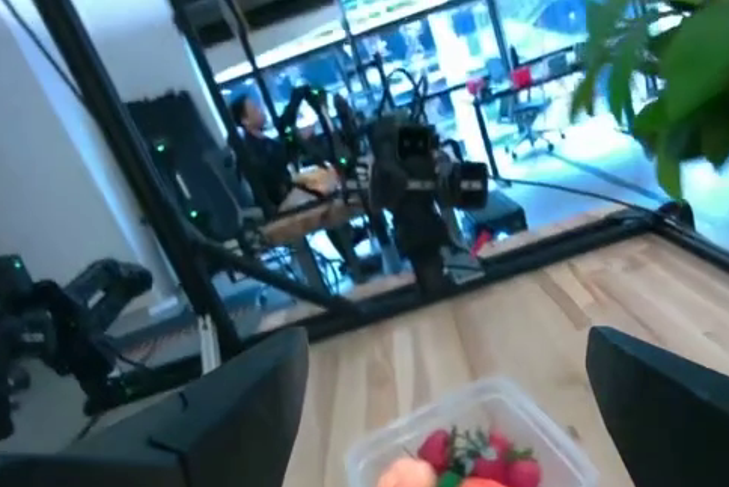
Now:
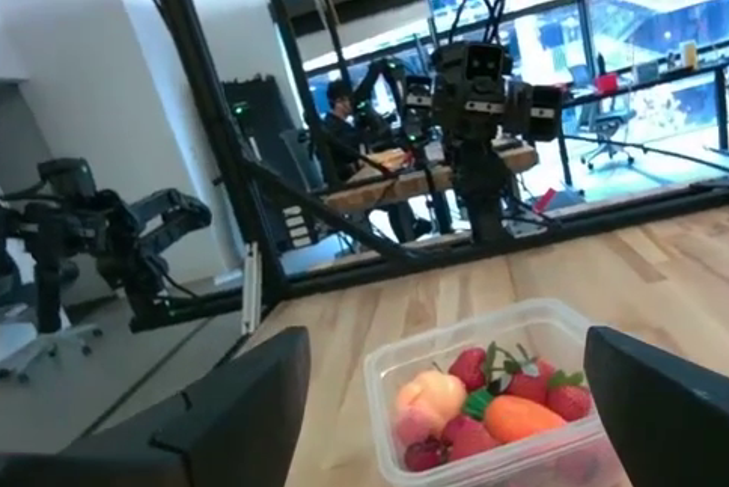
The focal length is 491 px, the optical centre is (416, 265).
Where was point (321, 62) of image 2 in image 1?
[235, 73]
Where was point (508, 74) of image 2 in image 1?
[436, 147]
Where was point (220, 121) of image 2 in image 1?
[158, 202]
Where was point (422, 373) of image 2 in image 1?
[395, 461]
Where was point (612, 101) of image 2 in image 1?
[528, 92]
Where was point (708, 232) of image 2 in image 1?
[624, 268]
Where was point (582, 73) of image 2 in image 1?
[497, 67]
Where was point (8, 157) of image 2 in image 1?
out of view
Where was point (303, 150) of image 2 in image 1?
[230, 173]
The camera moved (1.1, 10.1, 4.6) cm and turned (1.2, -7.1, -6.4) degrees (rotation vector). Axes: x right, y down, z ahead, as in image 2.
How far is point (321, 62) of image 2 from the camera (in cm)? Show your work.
Match in image 1: (235, 73)
Lens distortion: small
Corrected for the turn = (235, 73) rotated by (-1.2, 7.1, 6.4) degrees = (323, 76)
Shift in y = 76 - 62 = 14 px
Pixels from centre = 76 - 265 = -189 px
Depth = (focal length · move down - pixels from centre · move ahead) / shift = (491 · 10.1 - (-189) · 4.6) / 14 = (4959.1 - (-869.4)) / 14 = 5828.5 / 14 = 416.3 cm
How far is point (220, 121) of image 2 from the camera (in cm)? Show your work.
Match in image 1: (158, 202)
Lens distortion: small
Corrected for the turn = (158, 202) rotated by (-1.2, 7.1, 6.4) degrees = (239, 192)
Shift in y = 192 - 121 = 71 px
Pixels from centre = 192 - 265 = -73 px
Depth = (focal length · move down - pixels from centre · move ahead) / shift = (491 · 10.1 - (-73) · 4.6) / 71 = (4959.1 - (-335.8)) / 71 = 5294.9 / 71 = 74.6 cm
